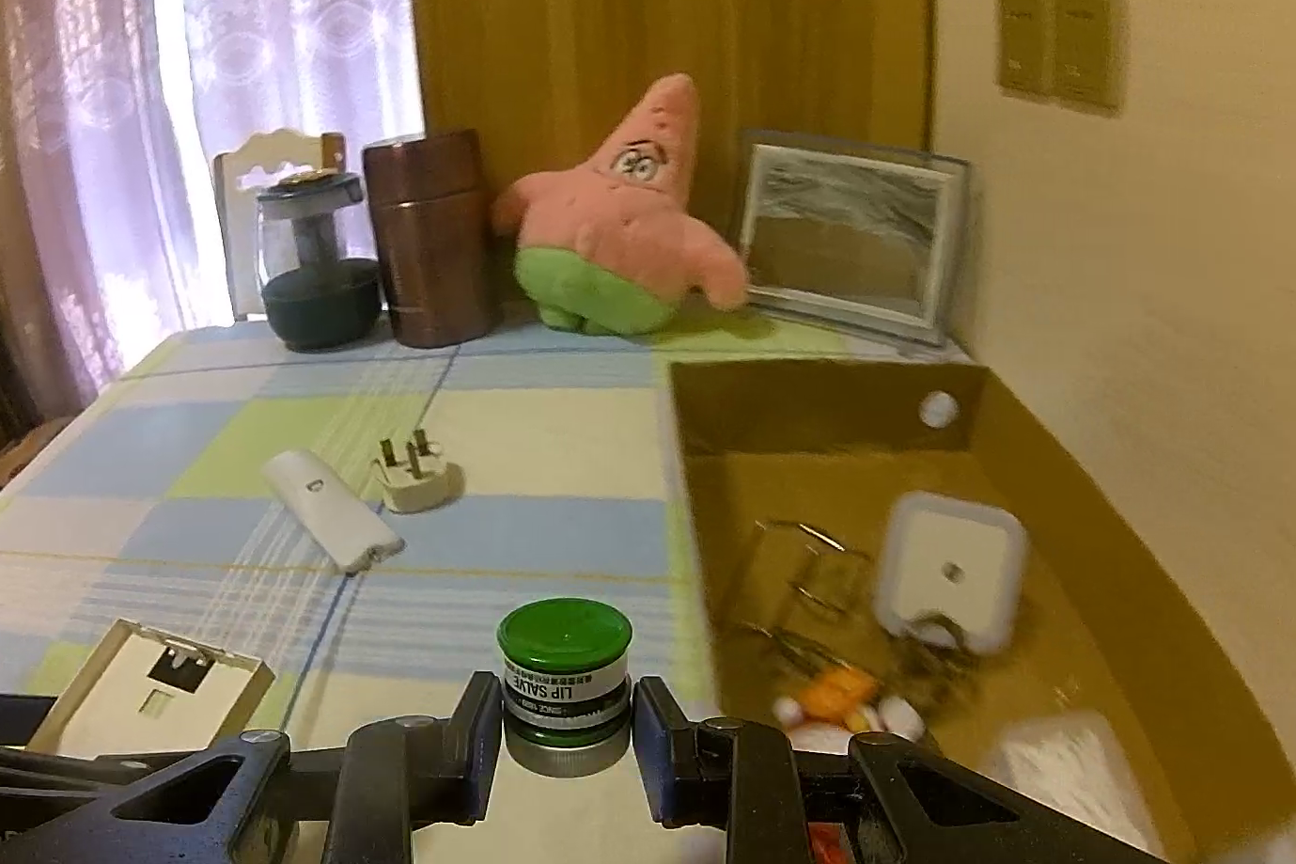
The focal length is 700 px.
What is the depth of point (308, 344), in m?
0.643
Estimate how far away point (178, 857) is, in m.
0.056
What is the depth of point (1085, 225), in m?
0.348
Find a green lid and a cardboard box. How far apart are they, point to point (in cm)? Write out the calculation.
Green lid: at (550, 635), depth: about 13.8 cm
Cardboard box: at (821, 444), depth: about 42.8 cm
Difference across the image: about 18.3 cm
Depth difference = 42.8 - 13.8 = 29.0 cm
Total distance = sqrt(difference across the image^2 + depth difference^2) = sqrt(18.3^2 + 29.0^2) = 34.3 cm
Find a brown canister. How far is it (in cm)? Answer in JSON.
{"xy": [425, 184], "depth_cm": 55.3}
